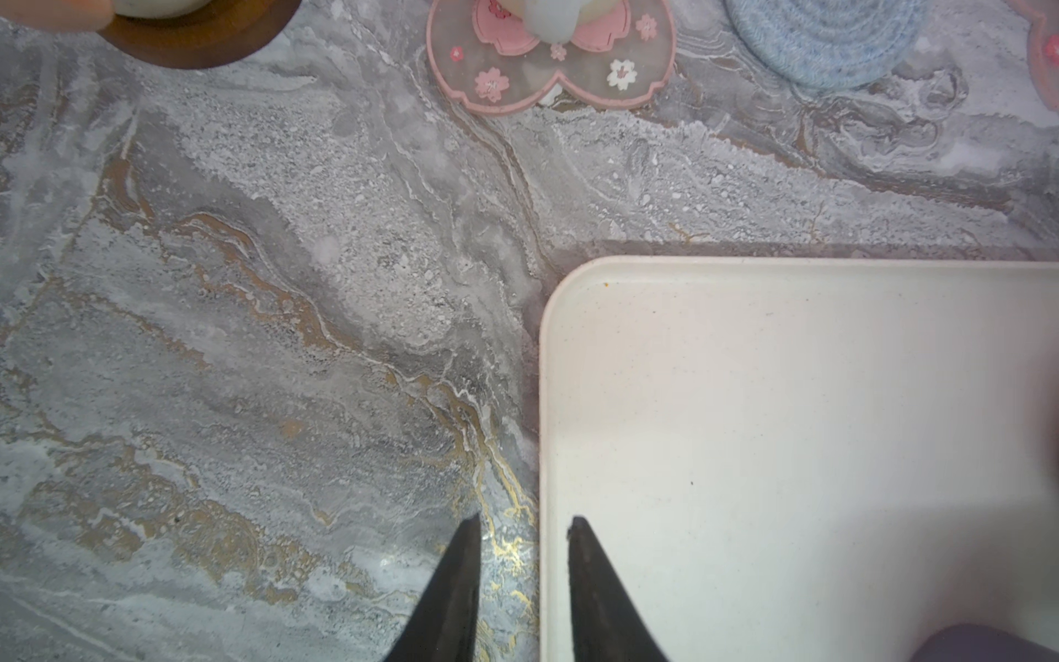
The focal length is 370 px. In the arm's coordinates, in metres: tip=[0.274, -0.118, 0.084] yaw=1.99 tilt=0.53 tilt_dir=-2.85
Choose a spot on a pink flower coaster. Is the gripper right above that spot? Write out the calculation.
Pink flower coaster: at (612, 67)
Going straight down, the gripper lands at: (508, 454)
Offset right in the picture: about 0.050 m
Offset up in the picture: about 0.173 m
Picture right, in the arm's axes = (cos(yaw), sin(yaw)) = (cos(1.99), sin(1.99)) = (-0.407, 0.913)
Picture up, in the arm's axes = (-sin(yaw), cos(yaw)) = (-0.913, -0.407)
Move = offset right * picture right + offset up * picture up = 0.050 * (-0.407, 0.913) + 0.173 * (-0.913, -0.407) = (-0.178, -0.025) m
Goal = tip + move = (0.274, -0.118) + (-0.178, -0.025) = (0.096, -0.143) m
Length of the move = sqrt((-0.178)^2 + (-0.025)^2) = 0.180 m
Lined up (within 0.02 m)? 0.180 >= 0.02, so no
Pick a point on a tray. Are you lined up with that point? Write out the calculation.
Tray: at (800, 421)
Going straight down, the gripper lands at: (508, 454)
Offset right in the picture: about 0.139 m
Offset up in the picture: about 0.012 m
Picture right, in the arm's axes = (cos(yaw), sin(yaw)) = (cos(1.99), sin(1.99)) = (-0.407, 0.913)
Picture up, in the arm's axes = (-sin(yaw), cos(yaw)) = (-0.913, -0.407)
Move = offset right * picture right + offset up * picture up = 0.139 * (-0.407, 0.913) + 0.012 * (-0.913, -0.407) = (-0.068, 0.122) m
Goal = tip + move = (0.274, -0.118) + (-0.068, 0.122) = (0.206, 0.004) m
Length of the move = sqrt((-0.068)^2 + 0.122^2) = 0.140 m
Lined up (within 0.02 m)? 0.140 >= 0.02, so no
